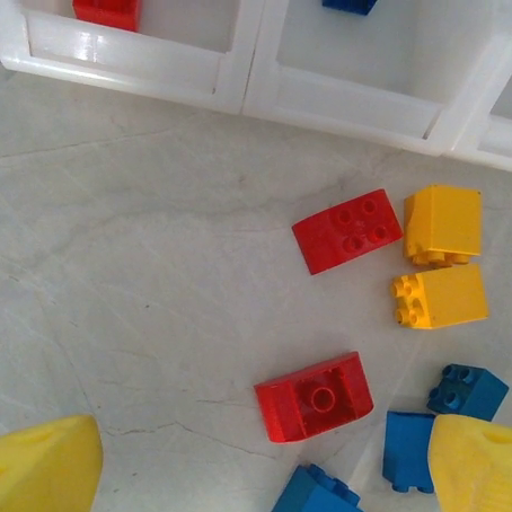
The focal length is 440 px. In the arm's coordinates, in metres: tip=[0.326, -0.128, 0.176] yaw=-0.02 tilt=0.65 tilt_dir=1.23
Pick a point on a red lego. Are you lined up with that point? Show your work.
Red lego: at (314, 397)
Going straight down, the gripper lands at: (198, 379)
Offset right in the image ≈ 0.060 m
Offset up in the image ≈ -0.009 m
Image right, in the arm's axes = (cos(yaw), sin(yaw)) = (cos(-0.02), sin(-0.02)) = (1.000, -0.020)
Image up, in the arm's axes = (-sin(yaw), cos(yaw)) = (0.020, 1.000)
Move = offset right × image right + offset up × image up = 0.060 × (1.000, -0.020) + (-0.009) × (0.020, 1.000) = (0.060, -0.010) m
Goal = tip + move = (0.326, -0.128) + (0.060, -0.010) = (0.386, -0.138) m
Length of the move = √(0.060² + (-0.010)²) = 0.061 m
Lined up (within 0.02 m)? 0.061 ≥ 0.02, so no
